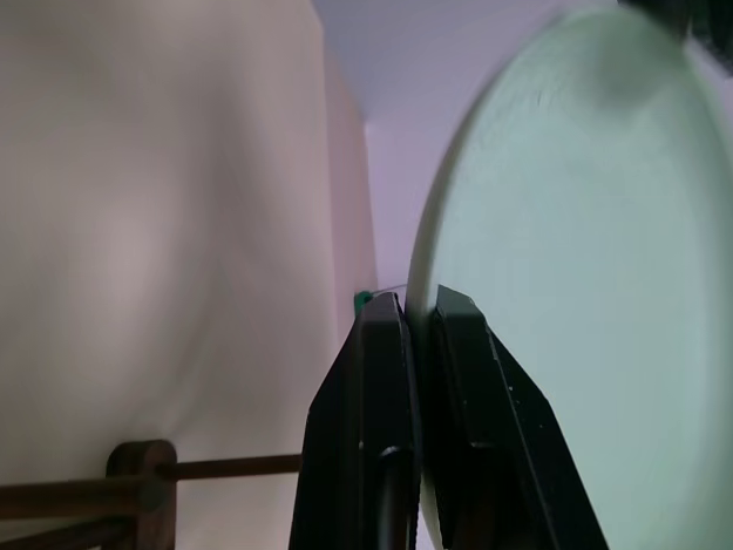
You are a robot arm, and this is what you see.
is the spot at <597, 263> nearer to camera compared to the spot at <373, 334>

no

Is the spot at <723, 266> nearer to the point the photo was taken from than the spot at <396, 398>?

no

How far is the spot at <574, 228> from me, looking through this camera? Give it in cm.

approximately 14.5 cm

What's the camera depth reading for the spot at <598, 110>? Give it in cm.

approximately 14.5 cm

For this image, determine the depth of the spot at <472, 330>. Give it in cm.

approximately 7.4 cm

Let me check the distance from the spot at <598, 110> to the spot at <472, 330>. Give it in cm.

approximately 10.8 cm

